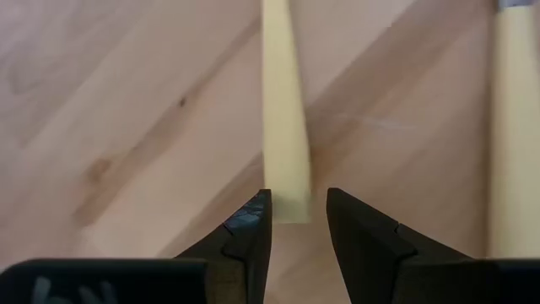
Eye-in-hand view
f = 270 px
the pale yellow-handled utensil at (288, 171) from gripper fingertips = 17 millimeters
